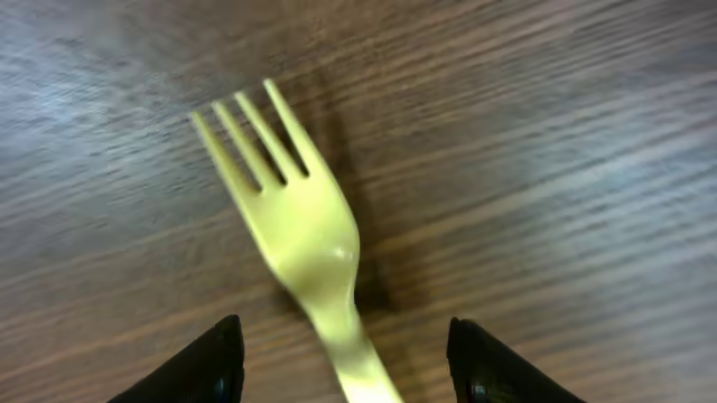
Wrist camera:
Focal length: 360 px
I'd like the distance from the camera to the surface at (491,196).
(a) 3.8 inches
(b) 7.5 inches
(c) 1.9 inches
a
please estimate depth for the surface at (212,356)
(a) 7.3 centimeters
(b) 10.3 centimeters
a
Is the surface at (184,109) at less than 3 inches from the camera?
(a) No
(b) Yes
a
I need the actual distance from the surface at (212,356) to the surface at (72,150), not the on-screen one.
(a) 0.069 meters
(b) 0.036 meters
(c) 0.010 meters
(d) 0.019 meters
a
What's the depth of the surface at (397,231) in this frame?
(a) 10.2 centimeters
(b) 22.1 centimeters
a
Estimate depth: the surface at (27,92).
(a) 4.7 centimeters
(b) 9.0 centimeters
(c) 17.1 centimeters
b
